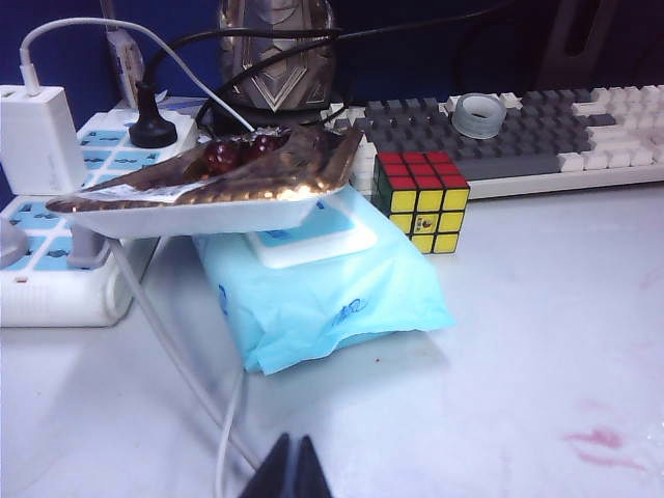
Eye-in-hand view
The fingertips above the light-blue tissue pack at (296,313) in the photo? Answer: No.
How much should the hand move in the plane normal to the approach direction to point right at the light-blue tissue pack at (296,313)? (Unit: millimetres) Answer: 15 mm left / 66 mm down.
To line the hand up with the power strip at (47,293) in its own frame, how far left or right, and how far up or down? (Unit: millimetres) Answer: 159 mm left / 72 mm down.
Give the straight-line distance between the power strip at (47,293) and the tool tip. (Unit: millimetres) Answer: 235 mm.
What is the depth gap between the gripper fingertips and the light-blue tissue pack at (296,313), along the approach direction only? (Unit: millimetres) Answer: 130 mm.
